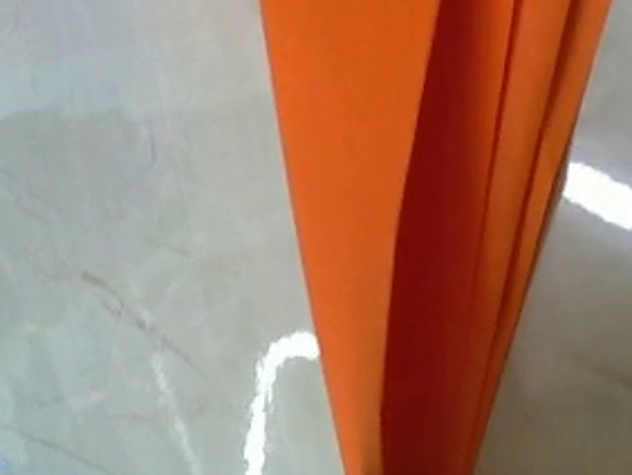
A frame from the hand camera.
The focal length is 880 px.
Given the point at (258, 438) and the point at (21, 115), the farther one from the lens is the point at (21, 115).
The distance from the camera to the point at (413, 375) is 8.9 cm.
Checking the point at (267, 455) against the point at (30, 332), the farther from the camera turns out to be the point at (30, 332).
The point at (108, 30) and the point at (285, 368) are 5.4 cm apart.
